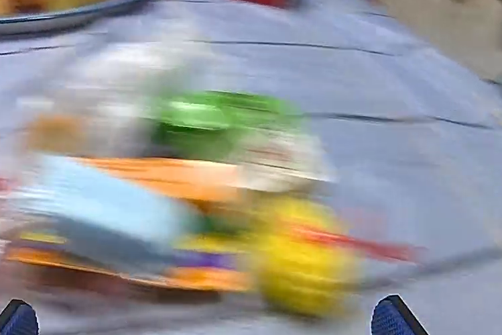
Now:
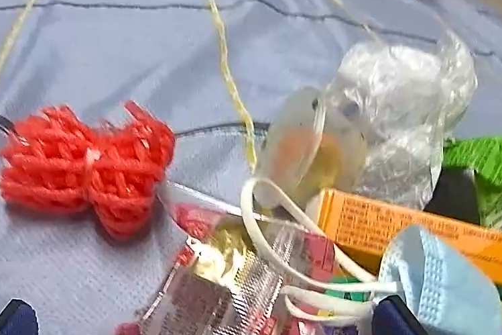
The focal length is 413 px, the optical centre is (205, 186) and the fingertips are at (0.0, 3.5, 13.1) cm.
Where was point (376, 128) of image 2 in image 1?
[89, 107]
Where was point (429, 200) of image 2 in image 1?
[142, 150]
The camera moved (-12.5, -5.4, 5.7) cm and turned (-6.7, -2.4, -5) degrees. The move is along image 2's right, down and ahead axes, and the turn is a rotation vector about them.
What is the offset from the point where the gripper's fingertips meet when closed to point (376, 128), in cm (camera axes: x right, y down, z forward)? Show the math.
Same point in image 1: (89, 107)
Lens distortion: significant, but it mostly cancels in the depth
Without the rotation = (89, 107) rotated by (6.7, 2.4, 5) degrees = (114, 47)
Shift in x = 114 - 376 = -262 px
Pixels from centre = 114 - 205 = -91 px
Depth = (focal length * move right - pixels from centre * move ahead) / shift = (413 * (-12.5) - (-91) * 5.7) / (-262) = (-5162.5 - (-518.7)) / (-262) = -4643.8 / (-262) = 17.7 cm
Right of the camera ≈ 7.8 cm
Down from the camera ≈ -2.6 cm
From the fingertips = (right, down, depth) - fingertips = (7.8, -2.6, 17.7) - (0.0, 3.5, 13.1) = (7.8, -6.1, 4.6) cm
Between the fingers? no
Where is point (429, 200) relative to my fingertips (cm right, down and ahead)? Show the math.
Same point in image 1: (142, 150)
Lens distortion: too large to triangulate
Estimated depth ≈ 17.2 cm
Right of the camera ≈ 10.4 cm
Down from the camera ≈ 0.7 cm
From the fingertips = (right, down, depth) - fingertips = (10.4, 0.7, 17.2) - (0.0, 3.5, 13.1) = (10.4, -2.8, 4.1) cm
Between the fingers? no
